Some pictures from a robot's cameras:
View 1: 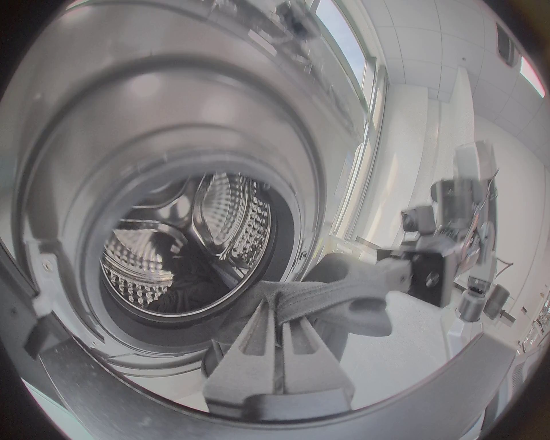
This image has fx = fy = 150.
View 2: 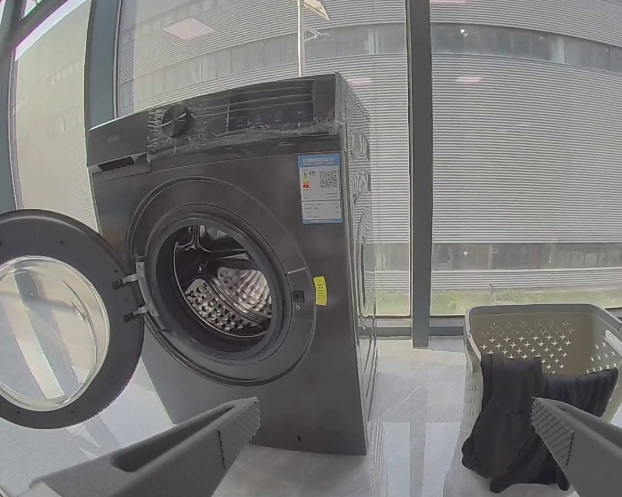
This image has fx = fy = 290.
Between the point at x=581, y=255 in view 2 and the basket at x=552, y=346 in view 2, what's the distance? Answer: Around 63.3 cm, point to point.
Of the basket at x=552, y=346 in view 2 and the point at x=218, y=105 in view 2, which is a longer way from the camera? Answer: The basket at x=552, y=346 in view 2, I'd say.
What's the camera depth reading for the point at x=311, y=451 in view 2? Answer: I'd say 67.2 cm.
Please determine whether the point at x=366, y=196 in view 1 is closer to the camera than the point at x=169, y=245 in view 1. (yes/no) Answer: No.
